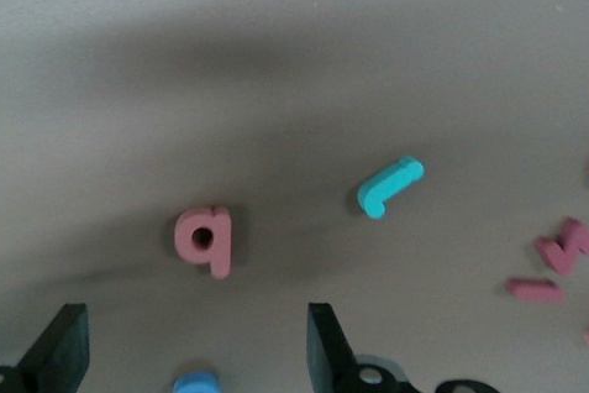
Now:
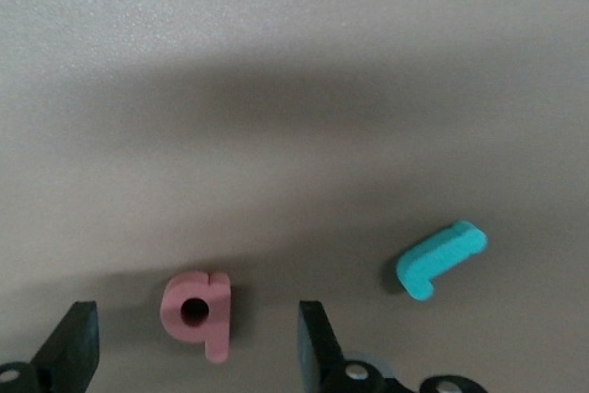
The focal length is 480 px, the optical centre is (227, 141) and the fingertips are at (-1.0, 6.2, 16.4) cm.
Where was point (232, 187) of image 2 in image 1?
[222, 131]
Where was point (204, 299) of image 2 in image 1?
[209, 228]
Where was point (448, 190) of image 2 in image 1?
[394, 131]
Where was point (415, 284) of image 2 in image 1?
[372, 207]
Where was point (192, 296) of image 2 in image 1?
[199, 227]
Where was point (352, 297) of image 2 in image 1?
[325, 219]
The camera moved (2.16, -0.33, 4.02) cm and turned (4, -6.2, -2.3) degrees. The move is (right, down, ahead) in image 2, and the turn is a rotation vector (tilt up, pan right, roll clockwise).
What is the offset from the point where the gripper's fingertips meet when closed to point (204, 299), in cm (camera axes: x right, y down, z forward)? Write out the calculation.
In image 1: (209, 228)
Lens distortion: small
Without the rotation = (209, 228) rotated by (-4, 6.2, 2.3) degrees = (257, 264)
Disparity in x = 257 - 204 = 53 px
Pixels from centre = 257 - 227 = 30 px
Depth = (focal length * move right - pixels from centre * move ahead) / disparity = (480 * 2.16 - 30 * 4.02) / 53 = (1036.8 - 120.6) / 53 = 916.2 / 53 = 17.3 cm
Right of the camera = (x - centre x) * depth / focal length = (204 - 227) * 17.3 / 480 = -0.8 cm
Down from the camera = (y - centre y) * depth / focal length = (299 - 141) * 17.3 / 480 = 5.7 cm
From the fingertips = (right, down, depth) - fingertips = (-0.8, 5.7, 17.3) - (-1.0, 6.2, 16.4) = (0.2, -0.5, 0.9) cm
If I closed now, would that point be between the fingertips? maybe
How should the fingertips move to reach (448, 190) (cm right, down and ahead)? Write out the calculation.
In image 1: (394, 131)
Lens distortion: small
Without the rotation = (394, 131) rotated by (-4, 6.2, 2.3) degrees = (455, 173)
Disparity in y = 173 - 190 = -17 px
Pixels from centre = 173 - 141 = 32 px
Depth = (focal length * move down - pixels from centre * move ahead) / disparity = (480 * (-0.33) - 32 * 4.02) / (-17) = (-158.4 - 128.64) / (-17) = -287.04 / (-17) = 16.9 cm
Right of the camera = (x - centre x) * depth / focal length = (448 - 227) * 16.9 / 480 = 7.8 cm
Down from the camera = (y - centre y) * depth / focal length = (190 - 141) * 16.9 / 480 = 1.7 cm
From the fingertips = (right, down, depth) - fingertips = (7.8, 1.7, 16.9) - (-1.0, 6.2, 16.4) = (8.8, -4.5, 0.5) cm
If I closed now, would that point be between the fingertips? no
